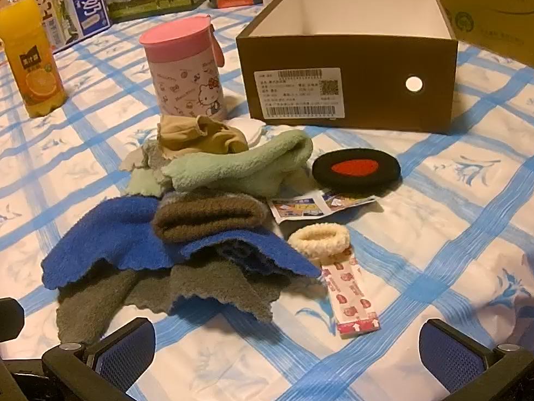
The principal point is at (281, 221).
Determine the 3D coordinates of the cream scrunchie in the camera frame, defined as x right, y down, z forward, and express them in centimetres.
(2.6, 1.4, 32.5)
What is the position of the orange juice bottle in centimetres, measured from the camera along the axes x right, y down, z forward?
(-46.4, -34.9, 53.3)
